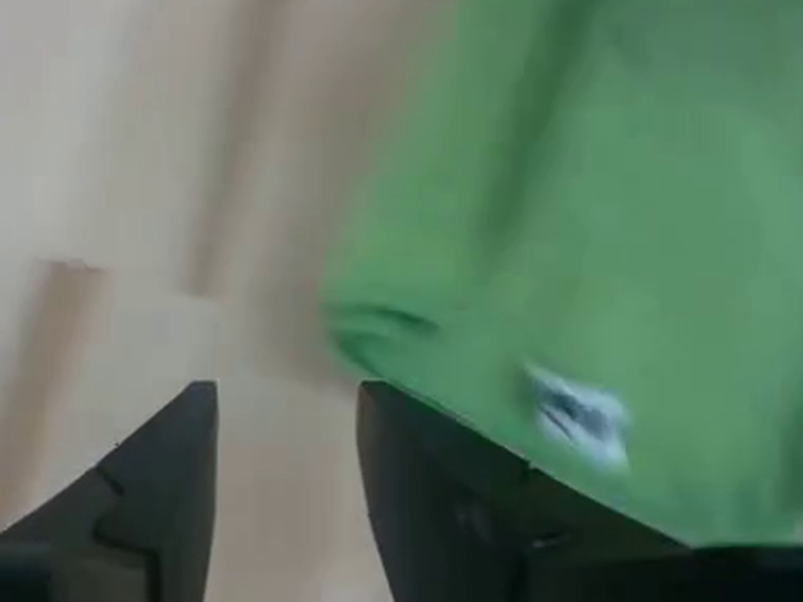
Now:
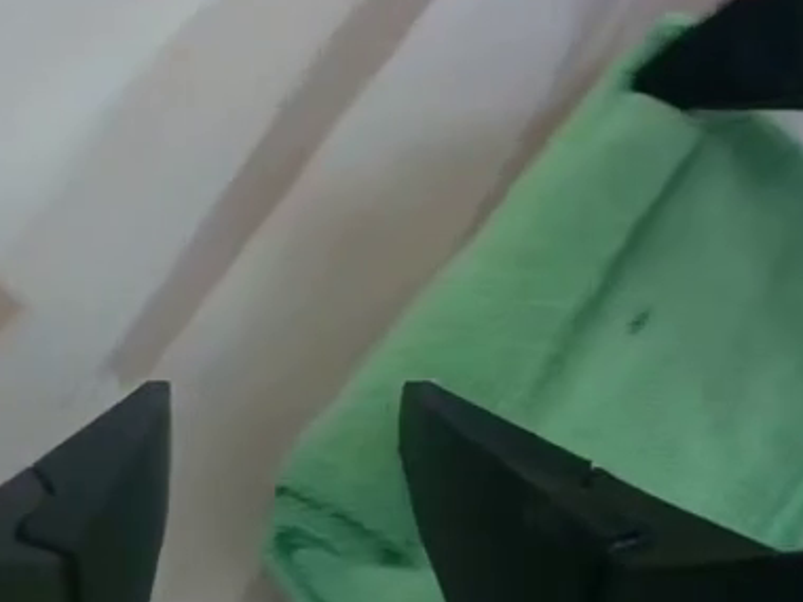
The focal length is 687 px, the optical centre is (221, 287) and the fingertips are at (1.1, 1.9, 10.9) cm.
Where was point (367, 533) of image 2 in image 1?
[414, 320]
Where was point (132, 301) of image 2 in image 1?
[181, 228]
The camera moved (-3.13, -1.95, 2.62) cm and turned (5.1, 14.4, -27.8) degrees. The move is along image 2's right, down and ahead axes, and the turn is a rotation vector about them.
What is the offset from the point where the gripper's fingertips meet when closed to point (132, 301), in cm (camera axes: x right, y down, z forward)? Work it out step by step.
In image 1: (181, 228)
Lens distortion: small
With the camera's turn undone = (181, 228) rotated by (-5.1, -14.4, 27.8) degrees = (28, 231)
Disparity in x = 28 - 132 = -104 px
Pixels from centre = 28 - 221 = -193 px
Depth = (focal length * move right - pixels from centre * move ahead) / disparity = (687 * (-3.13) - (-193) * 2.62) / (-104) = (-2150.31 - (-505.66)) / (-104) = -1644.65 / (-104) = 15.8 cm
Right of the camera = (x - centre x) * depth / focal length = (132 - 221) * 15.8 / 687 = -2.0 cm
Down from the camera = (y - centre y) * depth / focal length = (301 - 287) * 15.8 / 687 = 0.3 cm
Offset = (right, down, depth) - fingertips = (-2.0, 0.3, 15.8) - (1.1, 1.9, 10.9) = (-3.1, -1.6, 4.9) cm
Between the fingers? no
